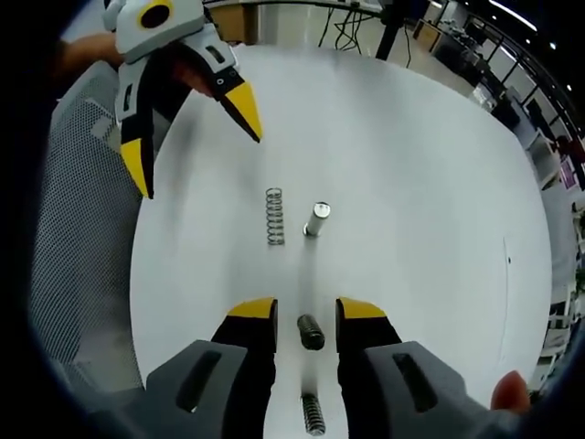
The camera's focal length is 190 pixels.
nearer the camera? the spot at x=241, y=283 or the spot at x=281, y=208
the spot at x=241, y=283
nearer the camera? the spot at x=345, y=93 or the spot at x=443, y=326
the spot at x=443, y=326
nearer the camera? the spot at x=178, y=346 or the spot at x=417, y=187
the spot at x=178, y=346
What distance is the spot at x=355, y=78 from the camera at?
28.1 centimeters
Can you measure the spot at x=241, y=283 to the spot at x=178, y=346?
10.0 centimeters
